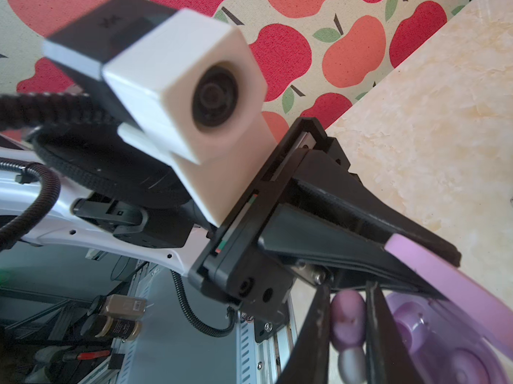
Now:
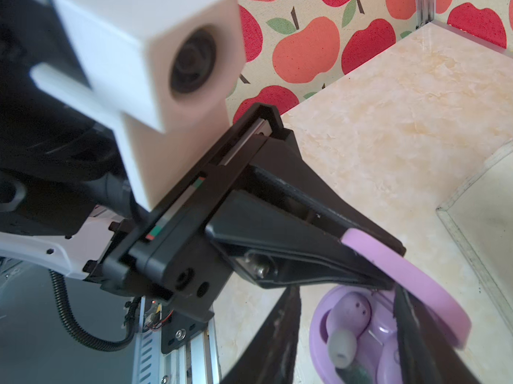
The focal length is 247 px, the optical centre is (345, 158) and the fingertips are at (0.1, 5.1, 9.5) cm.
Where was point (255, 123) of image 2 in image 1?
[299, 137]
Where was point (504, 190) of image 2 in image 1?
out of view
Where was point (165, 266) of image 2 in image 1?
[228, 276]
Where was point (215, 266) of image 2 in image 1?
[277, 273]
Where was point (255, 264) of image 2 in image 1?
[312, 270]
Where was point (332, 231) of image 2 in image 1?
[377, 236]
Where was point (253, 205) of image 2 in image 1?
[296, 217]
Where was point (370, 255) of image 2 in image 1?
[414, 265]
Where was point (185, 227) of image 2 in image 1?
[242, 241]
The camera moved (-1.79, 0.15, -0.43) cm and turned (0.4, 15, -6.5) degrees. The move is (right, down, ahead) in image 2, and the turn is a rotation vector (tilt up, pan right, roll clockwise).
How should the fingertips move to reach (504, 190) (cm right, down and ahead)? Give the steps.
Match in image 1: out of view, so can't triangulate
Estimated depth ~ 28.4 cm
Right of the camera ~ 18.3 cm
Down from the camera ~ 3.5 cm
Offset = (right, down, depth) - fingertips = (18.3, 3.5, 28.4) - (0.1, 5.1, 9.5) = (18.2, -1.6, 18.9) cm
If I closed now, would that point be between the fingertips? no
